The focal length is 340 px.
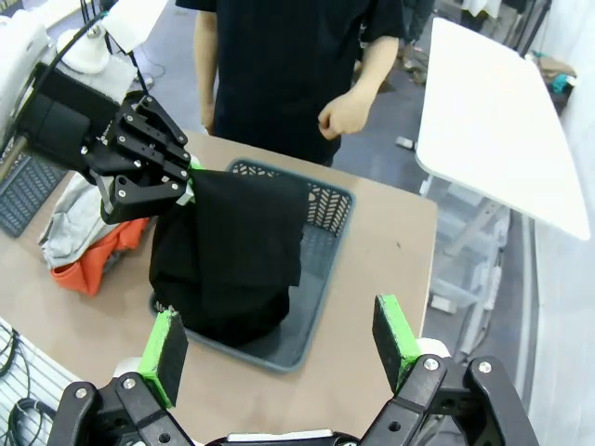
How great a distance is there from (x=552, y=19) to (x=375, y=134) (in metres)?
1.96

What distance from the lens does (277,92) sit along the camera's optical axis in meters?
0.72

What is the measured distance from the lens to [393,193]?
0.70m

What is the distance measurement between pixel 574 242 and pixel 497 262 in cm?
45.9

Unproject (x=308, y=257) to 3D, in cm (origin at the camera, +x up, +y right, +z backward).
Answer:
(-4.7, 2.0, -60.9)

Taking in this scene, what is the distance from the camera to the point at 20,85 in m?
0.13

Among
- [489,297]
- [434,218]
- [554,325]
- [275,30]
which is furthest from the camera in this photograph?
[489,297]

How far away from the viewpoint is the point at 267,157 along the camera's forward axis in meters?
0.74

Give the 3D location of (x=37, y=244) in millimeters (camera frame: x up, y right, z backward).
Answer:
(-28, -565, -584)

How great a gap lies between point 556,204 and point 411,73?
2249 mm

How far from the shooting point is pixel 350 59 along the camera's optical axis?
69.6 cm

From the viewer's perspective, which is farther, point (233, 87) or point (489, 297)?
point (489, 297)

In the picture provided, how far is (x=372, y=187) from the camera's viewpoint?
0.71 m

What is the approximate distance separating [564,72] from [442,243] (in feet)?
4.66

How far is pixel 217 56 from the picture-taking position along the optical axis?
740 millimetres

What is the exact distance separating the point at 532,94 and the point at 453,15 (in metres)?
2.63

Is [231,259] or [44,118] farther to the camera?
[231,259]

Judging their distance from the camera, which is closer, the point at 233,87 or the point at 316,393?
the point at 316,393

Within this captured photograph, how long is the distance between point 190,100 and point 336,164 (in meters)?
1.14

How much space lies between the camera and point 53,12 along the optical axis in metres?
2.81

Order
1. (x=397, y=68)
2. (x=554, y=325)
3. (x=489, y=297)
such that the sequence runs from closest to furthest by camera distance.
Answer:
(x=554, y=325) → (x=489, y=297) → (x=397, y=68)

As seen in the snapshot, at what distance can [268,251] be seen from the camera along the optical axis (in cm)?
29.4

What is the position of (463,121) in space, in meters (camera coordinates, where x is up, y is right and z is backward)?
(0.332, 0.499, -0.897)
